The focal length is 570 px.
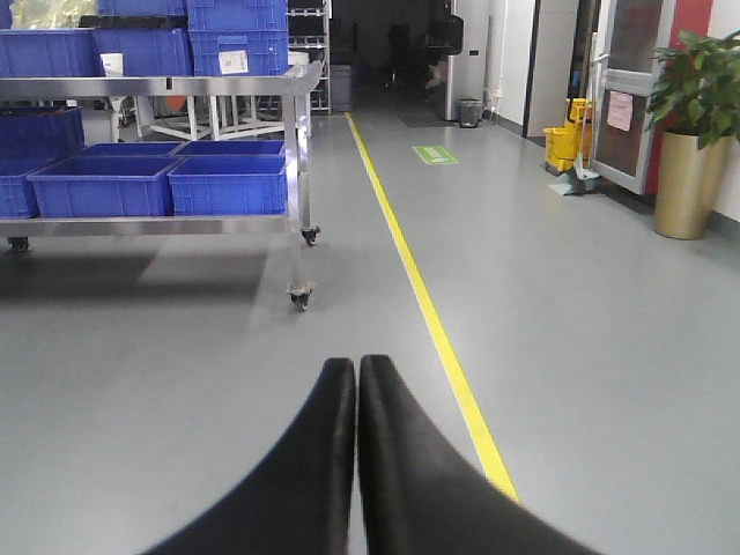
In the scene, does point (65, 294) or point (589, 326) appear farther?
point (65, 294)

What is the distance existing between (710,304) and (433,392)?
4.710 feet

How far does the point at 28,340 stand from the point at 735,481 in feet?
6.92

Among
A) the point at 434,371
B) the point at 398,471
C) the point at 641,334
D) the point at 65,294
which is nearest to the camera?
the point at 398,471

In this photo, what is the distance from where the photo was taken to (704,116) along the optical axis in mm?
2796

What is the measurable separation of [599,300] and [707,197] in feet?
4.07

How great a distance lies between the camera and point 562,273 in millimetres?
2436

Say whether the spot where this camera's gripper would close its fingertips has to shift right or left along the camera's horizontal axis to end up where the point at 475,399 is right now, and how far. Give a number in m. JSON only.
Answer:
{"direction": "right", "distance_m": 0.329}

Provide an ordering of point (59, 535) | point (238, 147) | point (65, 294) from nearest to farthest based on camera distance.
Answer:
point (59, 535) → point (65, 294) → point (238, 147)

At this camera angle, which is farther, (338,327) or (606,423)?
(338,327)

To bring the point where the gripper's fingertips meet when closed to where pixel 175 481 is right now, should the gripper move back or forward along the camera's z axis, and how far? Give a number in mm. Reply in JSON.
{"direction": "forward", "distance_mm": 1180}

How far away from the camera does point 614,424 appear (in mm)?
1494

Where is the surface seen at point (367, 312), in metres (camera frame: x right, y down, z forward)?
(0.034, 0.222, 2.093)

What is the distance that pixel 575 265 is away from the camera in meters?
2.52

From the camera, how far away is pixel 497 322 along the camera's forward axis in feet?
6.68

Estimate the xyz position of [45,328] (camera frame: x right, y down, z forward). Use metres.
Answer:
(-1.072, 0.263, 1.971)

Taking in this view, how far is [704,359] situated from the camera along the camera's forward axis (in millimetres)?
1965

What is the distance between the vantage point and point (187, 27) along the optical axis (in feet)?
6.77

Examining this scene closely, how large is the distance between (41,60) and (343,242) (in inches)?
57.21

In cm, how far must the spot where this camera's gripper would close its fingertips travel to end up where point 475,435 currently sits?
143.6

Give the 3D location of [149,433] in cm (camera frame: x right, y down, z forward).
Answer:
(-53.2, 46.2, 146.6)

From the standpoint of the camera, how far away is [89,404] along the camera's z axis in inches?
62.20

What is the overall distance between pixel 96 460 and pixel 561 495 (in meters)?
1.07

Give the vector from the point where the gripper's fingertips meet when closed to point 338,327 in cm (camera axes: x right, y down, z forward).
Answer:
(-6.9, 23.2, 185.8)

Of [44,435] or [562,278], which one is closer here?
[44,435]

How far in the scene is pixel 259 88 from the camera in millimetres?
1908

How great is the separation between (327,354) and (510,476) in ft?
2.23
